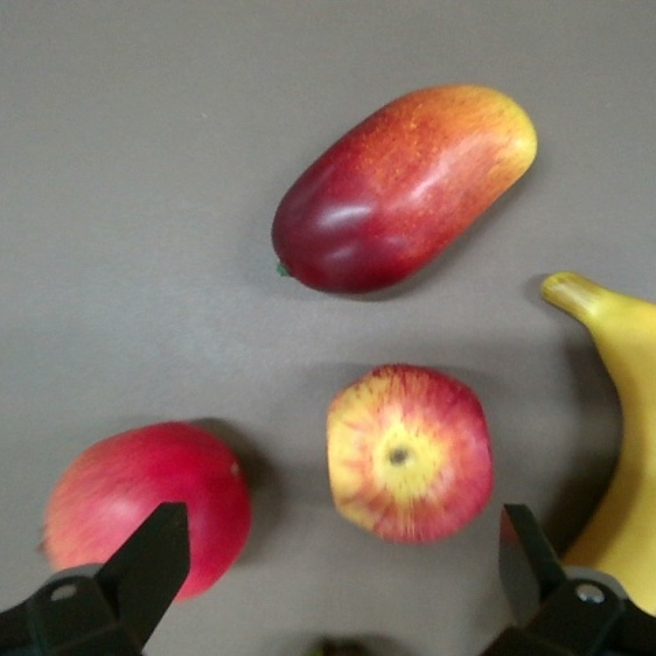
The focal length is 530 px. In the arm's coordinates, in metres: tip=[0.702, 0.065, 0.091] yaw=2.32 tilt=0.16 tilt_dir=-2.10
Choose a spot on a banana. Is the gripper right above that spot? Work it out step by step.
Banana: at (644, 533)
Where the gripper would land: (354, 507)
Error right in the picture ≈ 0.116 m
Error up in the picture ≈ -0.018 m
Picture right, in the arm's axes = (cos(yaw), sin(yaw)) = (cos(2.32), sin(2.32)) = (-0.681, 0.732)
Picture up, in the arm's axes = (-sin(yaw), cos(yaw)) = (-0.732, -0.681)
Move = error right × picture right + error up × picture up = 0.116 × (-0.681, 0.732) + (-0.018) × (-0.732, -0.681) = (-0.066, 0.097) m
New position = tip + move = (0.702, 0.065) + (-0.066, 0.097) = (0.636, 0.162) m
Length of the move = √((-0.066)² + 0.097²) = 0.117 m
Lined up (within 0.02 m)? 0.117 ≥ 0.02, so no
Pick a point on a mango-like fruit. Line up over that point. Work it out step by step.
Mango-like fruit: at (414, 174)
Where the gripper would land: (354, 507)
Error right in the picture ≈ 0.027 m
Error up in the picture ≈ 0.125 m
Picture right, in the arm's axes = (cos(yaw), sin(yaw)) = (cos(2.32), sin(2.32)) = (-0.681, 0.732)
Picture up, in the arm's axes = (-sin(yaw), cos(yaw)) = (-0.732, -0.681)
Move = error right × picture right + error up × picture up = 0.027 × (-0.681, 0.732) + 0.125 × (-0.732, -0.681) = (-0.110, -0.065) m
New position = tip + move = (0.702, 0.065) + (-0.110, -0.065) = (0.592, 0.000) m
Length of the move = √((-0.110)² + (-0.065)²) = 0.128 m
Lined up before moving (within 0.02 m)? 0.128 ≥ 0.02, so no
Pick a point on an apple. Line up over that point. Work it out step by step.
Apple: at (410, 474)
Where the gripper would land: (354, 507)
Error right in the picture ≈ 0.022 m
Error up in the picture ≈ 0.011 m
Picture right, in the arm's axes = (cos(yaw), sin(yaw)) = (cos(2.32), sin(2.32)) = (-0.681, 0.732)
Picture up, in the arm's axes = (-sin(yaw), cos(yaw)) = (-0.732, -0.681)
Move = error right × picture right + error up × picture up = 0.022 × (-0.681, 0.732) + 0.011 × (-0.732, -0.681) = (-0.023, 0.009) m
New position = tip + move = (0.702, 0.065) + (-0.023, 0.009) = (0.679, 0.074) m
Length of the move = √((-0.023)² + 0.009²) = 0.025 m
Lined up before moving (within 0.02 m)? 0.025 ≥ 0.02, so no
